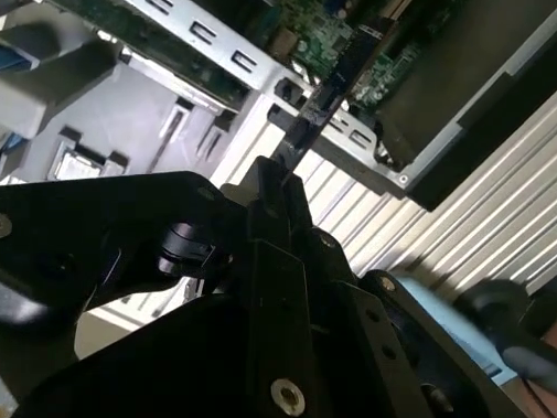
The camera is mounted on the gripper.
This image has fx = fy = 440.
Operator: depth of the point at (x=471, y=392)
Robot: The point at (x=471, y=392) sits about 0.089 metres away.
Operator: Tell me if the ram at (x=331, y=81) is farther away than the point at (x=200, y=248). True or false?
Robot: True
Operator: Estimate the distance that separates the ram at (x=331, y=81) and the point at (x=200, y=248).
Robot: Approximately 0.074 metres.
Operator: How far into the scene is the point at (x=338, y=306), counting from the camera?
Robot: Approximately 0.093 metres.
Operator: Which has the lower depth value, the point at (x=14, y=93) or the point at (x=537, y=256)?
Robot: Closer: the point at (x=14, y=93)
